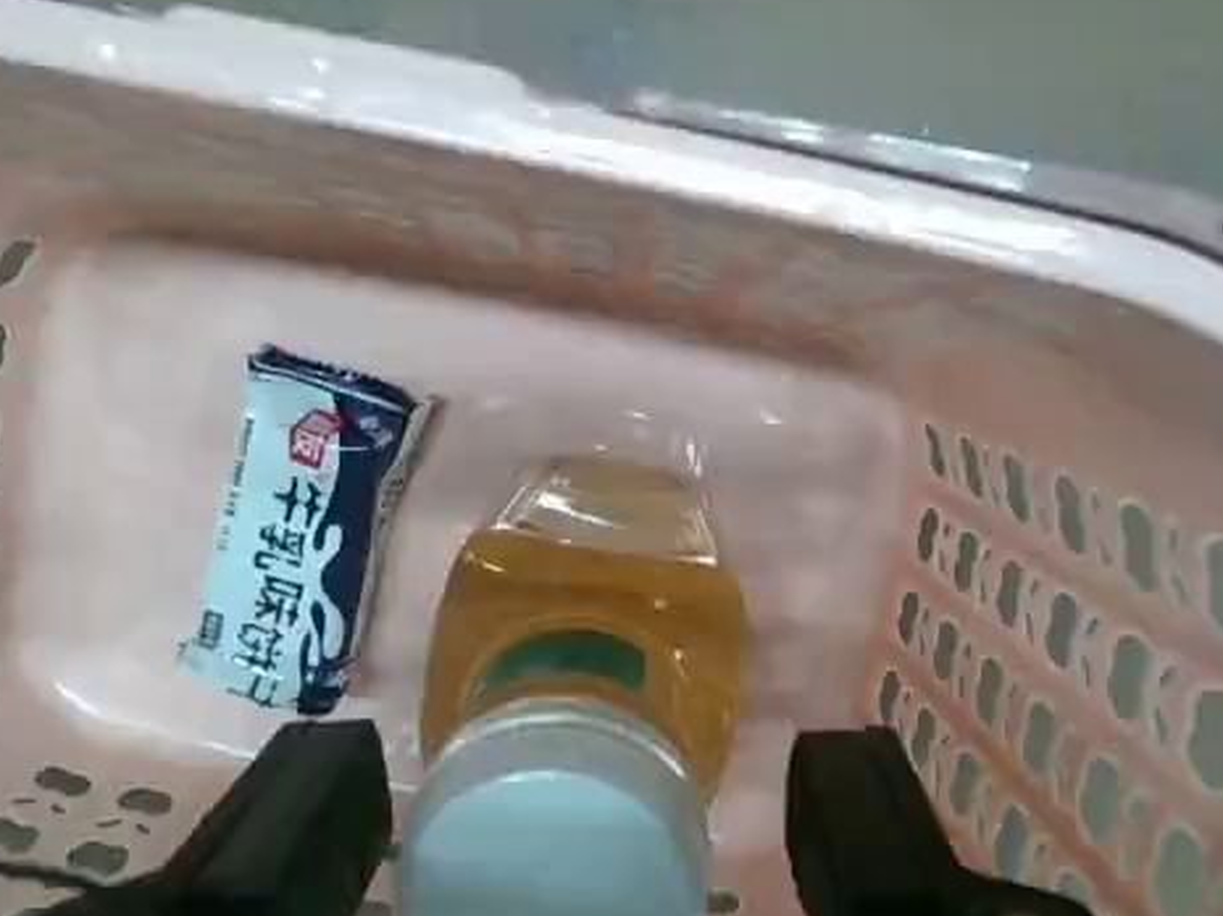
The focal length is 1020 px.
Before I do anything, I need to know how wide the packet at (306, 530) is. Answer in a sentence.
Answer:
Width-wise, the packet at (306, 530) comes in at 40 mm.
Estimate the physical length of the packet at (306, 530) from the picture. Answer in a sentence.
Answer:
Physically, the packet at (306, 530) is about 89 mm in length.
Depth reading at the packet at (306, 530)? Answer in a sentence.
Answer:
The camera is separated from the packet at (306, 530) by 257 mm.
